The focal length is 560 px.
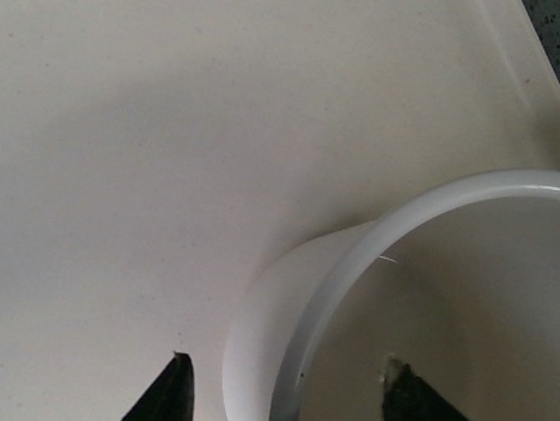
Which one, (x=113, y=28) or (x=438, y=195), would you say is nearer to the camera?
(x=438, y=195)

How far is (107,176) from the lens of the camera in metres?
0.170

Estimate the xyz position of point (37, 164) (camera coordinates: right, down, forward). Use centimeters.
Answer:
(-7.4, -1.4, 16.6)

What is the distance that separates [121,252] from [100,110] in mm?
45

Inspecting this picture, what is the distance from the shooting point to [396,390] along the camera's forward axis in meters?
0.097

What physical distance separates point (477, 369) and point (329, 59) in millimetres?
112

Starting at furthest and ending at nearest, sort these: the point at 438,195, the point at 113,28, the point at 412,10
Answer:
the point at 412,10, the point at 113,28, the point at 438,195

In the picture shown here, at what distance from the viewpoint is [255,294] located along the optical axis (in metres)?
0.170

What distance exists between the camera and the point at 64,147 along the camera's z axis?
16.9cm

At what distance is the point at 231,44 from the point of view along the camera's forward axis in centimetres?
18.6

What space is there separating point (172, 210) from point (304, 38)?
72 mm

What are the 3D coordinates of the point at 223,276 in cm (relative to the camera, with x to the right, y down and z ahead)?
(-1.8, 2.1, 17.3)

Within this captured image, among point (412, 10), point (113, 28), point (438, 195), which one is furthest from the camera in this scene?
point (412, 10)

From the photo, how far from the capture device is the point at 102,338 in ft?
0.533

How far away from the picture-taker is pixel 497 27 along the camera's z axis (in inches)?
8.04

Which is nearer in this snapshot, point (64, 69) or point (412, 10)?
point (64, 69)

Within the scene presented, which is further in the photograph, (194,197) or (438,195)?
(194,197)

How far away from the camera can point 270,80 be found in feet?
0.613

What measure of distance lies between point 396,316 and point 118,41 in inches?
4.89

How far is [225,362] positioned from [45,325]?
0.055 metres

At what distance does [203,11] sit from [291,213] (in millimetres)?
71

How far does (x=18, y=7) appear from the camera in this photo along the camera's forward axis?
0.172 m

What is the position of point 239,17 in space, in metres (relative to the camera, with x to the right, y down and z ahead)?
(-0.013, -0.063, 0.188)
